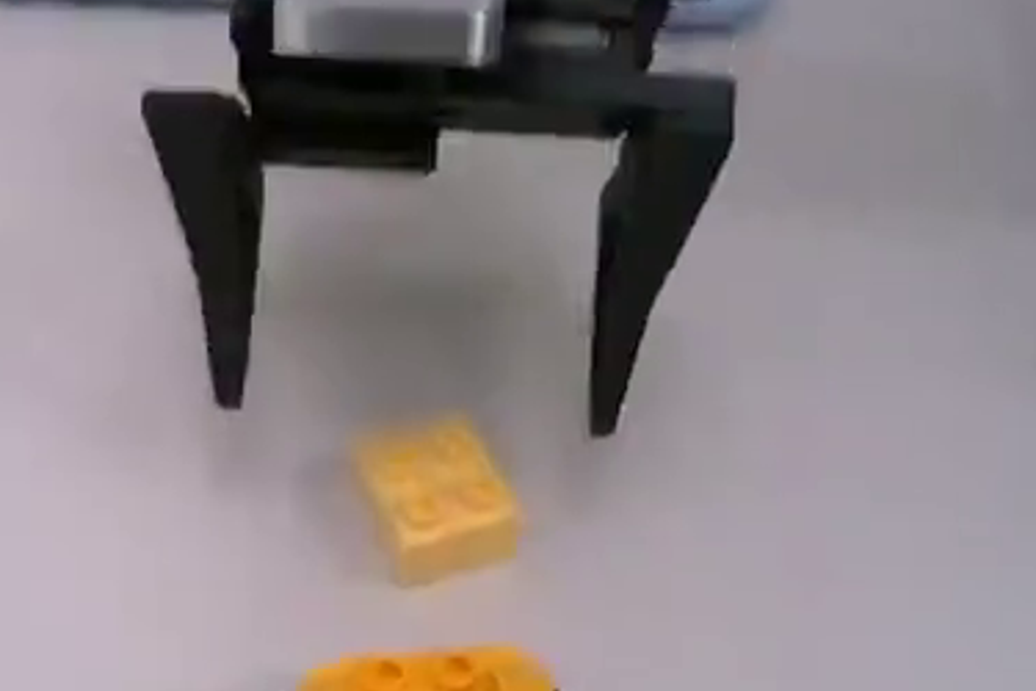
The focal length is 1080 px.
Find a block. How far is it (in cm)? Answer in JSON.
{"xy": [446, 512], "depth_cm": 28.1}
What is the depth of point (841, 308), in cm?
34.9
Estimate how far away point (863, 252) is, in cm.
36.6
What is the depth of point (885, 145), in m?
0.41
